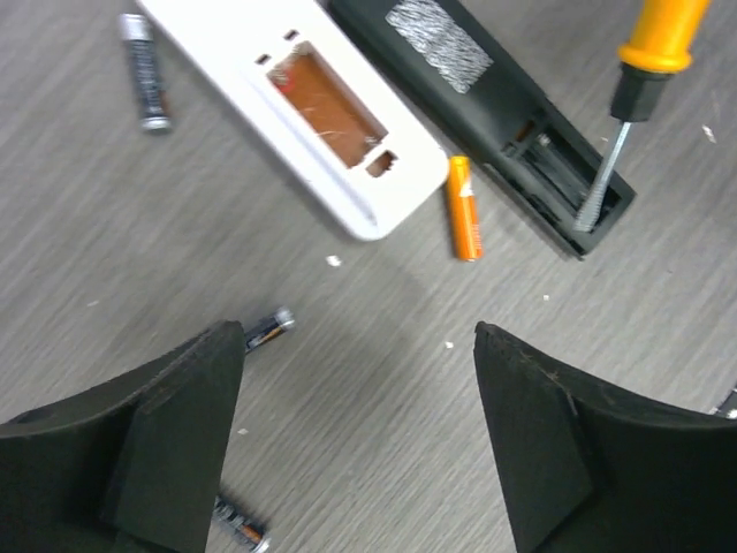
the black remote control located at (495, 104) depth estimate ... 7 in
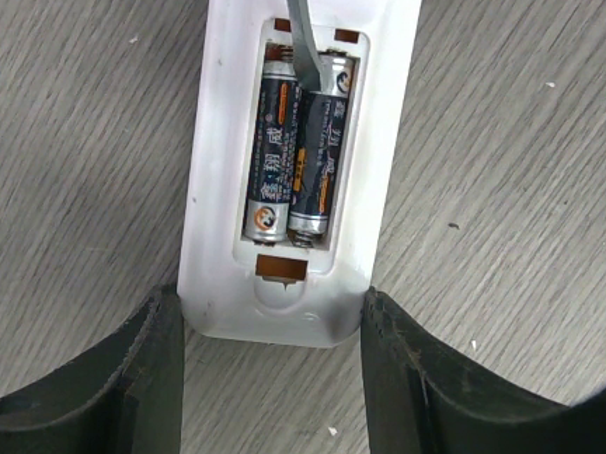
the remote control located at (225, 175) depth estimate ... 5 in
